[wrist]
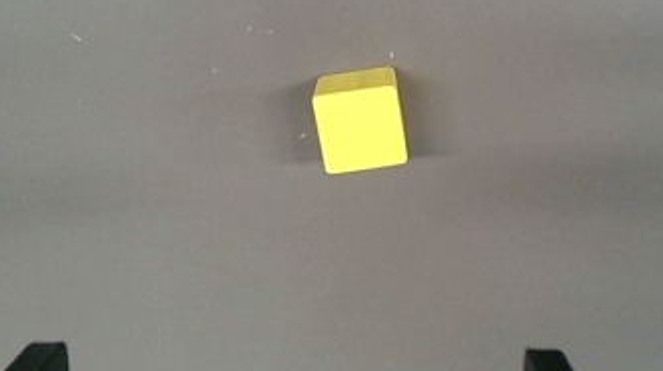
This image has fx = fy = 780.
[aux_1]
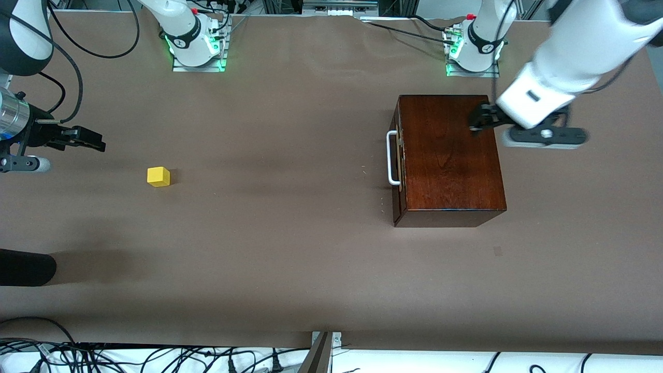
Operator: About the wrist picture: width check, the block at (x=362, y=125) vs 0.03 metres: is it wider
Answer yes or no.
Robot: yes
